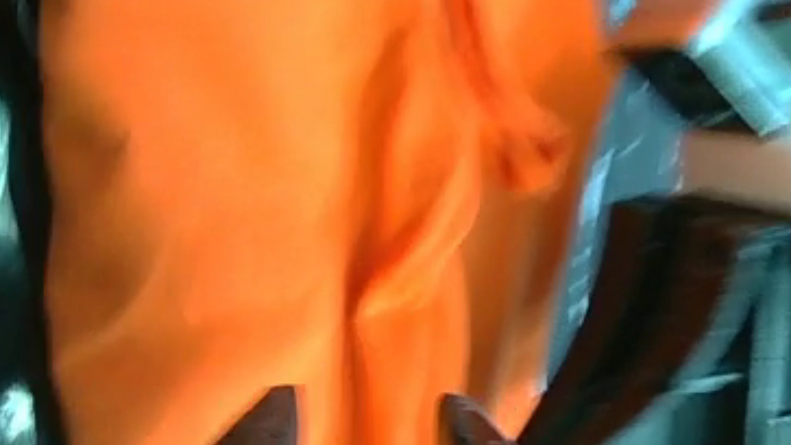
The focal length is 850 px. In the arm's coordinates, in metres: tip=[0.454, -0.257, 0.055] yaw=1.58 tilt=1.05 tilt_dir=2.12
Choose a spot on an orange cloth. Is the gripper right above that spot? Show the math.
Orange cloth: at (323, 66)
Where the gripper would land: (236, 368)
Error right in the image ~ 0.025 m
Error up in the image ~ 0.055 m
Image right, in the arm's axes = (cos(yaw), sin(yaw)) = (cos(1.58), sin(1.58)) = (-0.009, 1.000)
Image up, in the arm's axes = (-sin(yaw), cos(yaw)) = (-1.000, -0.009)
Move = error right * image right + error up * image up = 0.025 * (-0.009, 1.000) + 0.055 * (-1.000, -0.009) = (-0.055, 0.025) m
Goal = tip + move = (0.454, -0.257) + (-0.055, 0.025) = (0.399, -0.232) m
Length of the move = sqrt((-0.055)**2 + 0.025**2) = 0.060 m
Lined up (within 0.02 m)? 0.060 >= 0.02, so no
